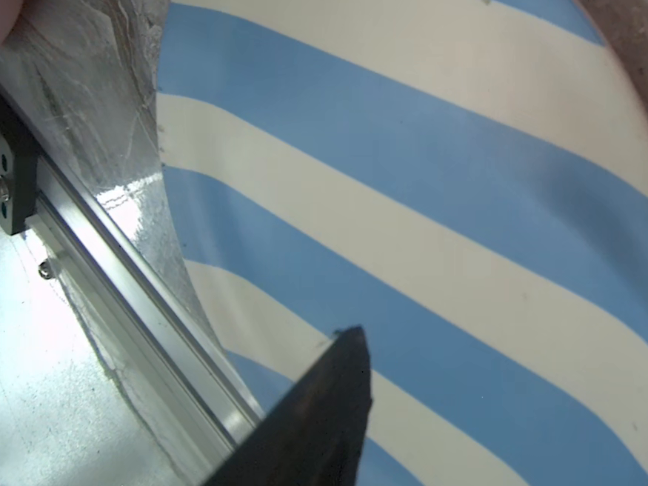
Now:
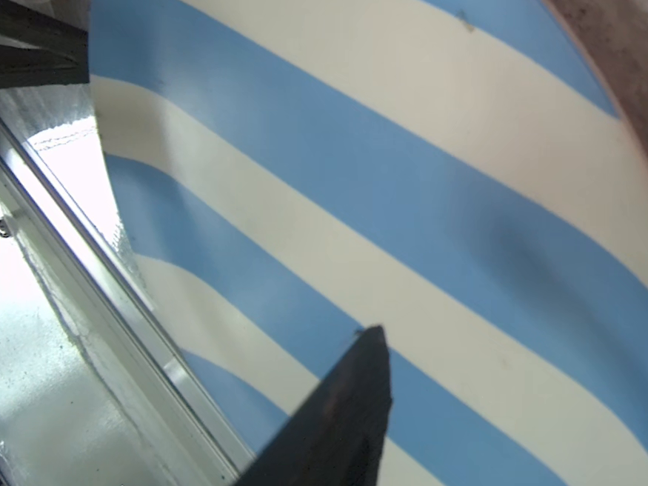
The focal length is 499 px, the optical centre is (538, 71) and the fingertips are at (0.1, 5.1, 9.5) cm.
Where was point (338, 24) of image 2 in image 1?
[378, 17]
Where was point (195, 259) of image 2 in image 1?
[240, 258]
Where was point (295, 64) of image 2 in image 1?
[341, 55]
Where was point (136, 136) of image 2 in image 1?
[193, 148]
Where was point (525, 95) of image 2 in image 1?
[534, 49]
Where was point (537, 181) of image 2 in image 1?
[548, 122]
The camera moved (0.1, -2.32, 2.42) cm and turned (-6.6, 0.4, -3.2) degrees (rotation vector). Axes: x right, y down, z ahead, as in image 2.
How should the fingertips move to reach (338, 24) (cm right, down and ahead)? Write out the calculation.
Same point in image 1: (378, 17)
Lens distortion: small
Without the rotation = (378, 17) rotated by (6.6, -0.4, 3.2) degrees = (376, -52)
Disparity in y = -52 - 24 = -76 px
Pixels from centre = -52 - 71 = -123 px
Depth = (focal length * move down - pixels from centre * move ahead) / disparity = (499 * (-2.32) - (-123) * 2.42) / (-76) = (-1157.68 - (-297.66)) / (-76) = -860.02 / (-76) = 11.3 cm
Right of the camera = (x - centre x) * depth / focal length = (338 - 538) * 11.3 / 499 = -4.5 cm
Down from the camera = (y - centre y) * depth / focal length = (24 - 71) * 11.3 / 499 = -1.1 cm
Offset = (right, down, depth) - fingertips = (-4.5, -1.1, 11.3) - (0.1, 5.1, 9.5) = (-4.6, -6.2, 1.8) cm
Would the fingertips close on that exact spot? no
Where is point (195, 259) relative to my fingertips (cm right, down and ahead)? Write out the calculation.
Same point in image 1: (240, 258)
Lens distortion: small
Without the rotation = (240, 258) rotated by (6.6, -0.4, 3.2) degrees = (237, 179)
Disparity in y = 179 - 259 = -80 px
Pixels from centre = 179 - 71 = 108 px
Depth = (focal length * move down - pixels from centre * move ahead) / disparity = (499 * (-2.32) - 108 * 2.42) / (-80) = (-1157.68 - 261.36) / (-80) = -1419.04 / (-80) = 17.7 cm
Right of the camera: about -12.2 cm
Down from the camera: about 6.3 cm
Offset = (right, down, depth) - fingertips = (-12.2, 6.3, 17.7) - (0.1, 5.1, 9.5) = (-12.3, 1.2, 8.2) cm
Would the fingertips close on that exact spot? no
